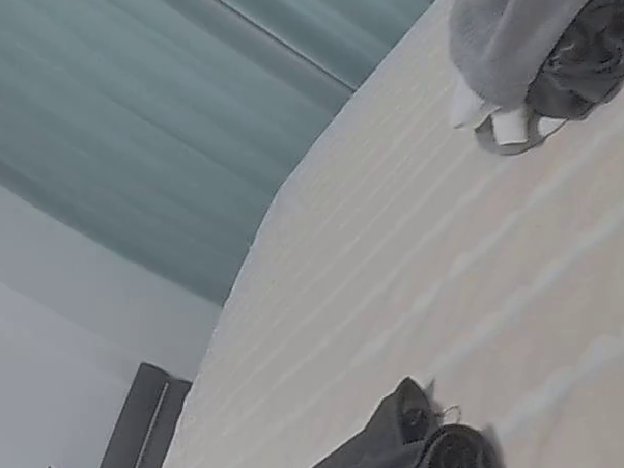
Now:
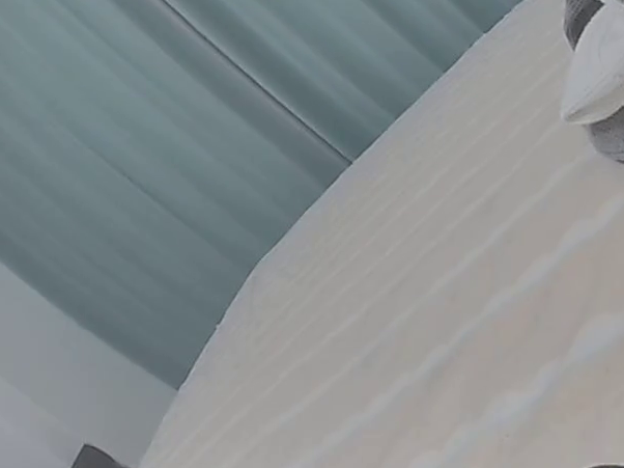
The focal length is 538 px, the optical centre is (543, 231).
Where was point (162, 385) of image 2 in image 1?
[206, 304]
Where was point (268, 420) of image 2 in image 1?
[300, 322]
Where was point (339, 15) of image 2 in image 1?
out of view
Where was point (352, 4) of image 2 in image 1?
out of view
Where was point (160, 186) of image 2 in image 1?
[183, 127]
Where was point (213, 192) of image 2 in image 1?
[232, 128]
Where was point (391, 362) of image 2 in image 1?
[371, 278]
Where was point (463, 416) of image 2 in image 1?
[402, 310]
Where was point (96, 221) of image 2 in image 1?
[129, 165]
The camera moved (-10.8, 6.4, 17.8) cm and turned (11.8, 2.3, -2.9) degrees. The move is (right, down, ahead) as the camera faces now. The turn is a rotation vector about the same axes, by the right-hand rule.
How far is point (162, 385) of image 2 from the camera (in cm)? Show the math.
In image 1: (206, 304)
Lens distortion: too large to triangulate
Depth by eye ≈ 218.4 cm
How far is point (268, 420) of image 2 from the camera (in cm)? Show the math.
In image 1: (300, 322)
Lens distortion: too large to triangulate
Depth by eye ≈ 46.9 cm
